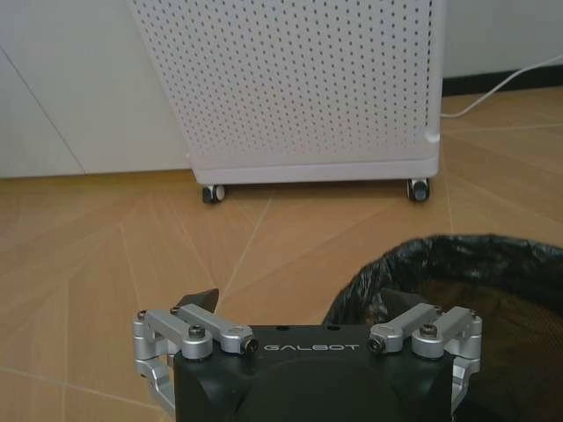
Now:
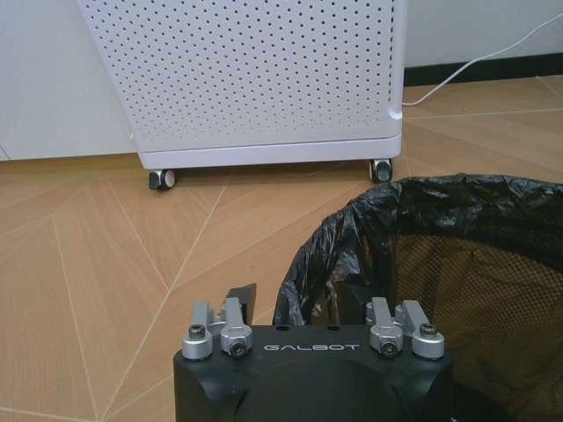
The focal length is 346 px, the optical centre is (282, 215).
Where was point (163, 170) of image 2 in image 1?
[214, 185]
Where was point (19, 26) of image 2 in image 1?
[97, 64]
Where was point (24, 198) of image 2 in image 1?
[96, 207]
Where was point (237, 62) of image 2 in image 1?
[283, 92]
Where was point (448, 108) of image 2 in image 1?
[492, 120]
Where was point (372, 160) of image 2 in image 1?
[409, 179]
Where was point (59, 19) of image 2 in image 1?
[129, 57]
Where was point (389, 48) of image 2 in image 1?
[426, 77]
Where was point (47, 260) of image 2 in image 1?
[118, 265]
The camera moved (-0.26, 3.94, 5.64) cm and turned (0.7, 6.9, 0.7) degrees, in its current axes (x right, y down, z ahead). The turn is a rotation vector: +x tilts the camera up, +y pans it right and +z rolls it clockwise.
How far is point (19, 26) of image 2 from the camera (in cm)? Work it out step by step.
Match in image 1: (97, 64)
Lens distortion: small
Corrected for the turn = (97, 64) rotated by (-0.7, -6.9, -0.7) degrees = (39, 60)
Disparity in y = 60 - 26 = 34 px
Pixels from centre = 60 - 215 = -155 px
Depth = (focal length * move down - pixels from centre * move ahead) / disparity = (346 * 3.94 - (-155) * 5.64) / 34 = (1363.24 - (-874.2)) / 34 = 2237.44 / 34 = 65.8 cm
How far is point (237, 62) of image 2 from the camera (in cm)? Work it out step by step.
Match in image 1: (283, 92)
Lens distortion: small
Corrected for the turn = (283, 92) rotated by (-0.7, -6.9, -0.7) degrees = (240, 96)
Disparity in y = 96 - 62 = 34 px
Pixels from centre = 96 - 215 = -119 px
Depth = (focal length * move down - pixels from centre * move ahead) / disparity = (346 * 3.94 - (-119) * 5.64) / 34 = (1363.24 - (-671.16)) / 34 = 2034.4 / 34 = 59.8 cm
